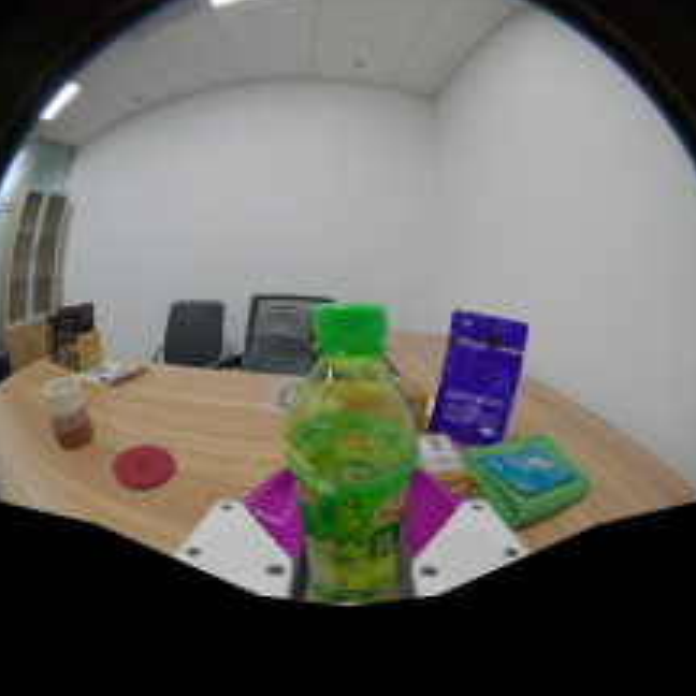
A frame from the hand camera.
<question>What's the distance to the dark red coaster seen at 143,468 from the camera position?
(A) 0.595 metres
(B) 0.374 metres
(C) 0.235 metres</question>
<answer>(C) 0.235 metres</answer>
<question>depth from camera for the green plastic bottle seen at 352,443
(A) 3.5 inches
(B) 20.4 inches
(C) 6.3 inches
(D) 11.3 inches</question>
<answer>(A) 3.5 inches</answer>
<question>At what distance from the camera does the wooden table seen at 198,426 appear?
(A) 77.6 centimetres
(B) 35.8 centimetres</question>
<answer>(B) 35.8 centimetres</answer>
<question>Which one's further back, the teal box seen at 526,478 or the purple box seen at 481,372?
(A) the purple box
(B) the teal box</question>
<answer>(A) the purple box</answer>
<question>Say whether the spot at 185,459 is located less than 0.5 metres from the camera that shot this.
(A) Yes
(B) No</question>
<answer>(A) Yes</answer>
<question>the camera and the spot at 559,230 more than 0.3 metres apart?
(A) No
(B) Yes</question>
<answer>(B) Yes</answer>
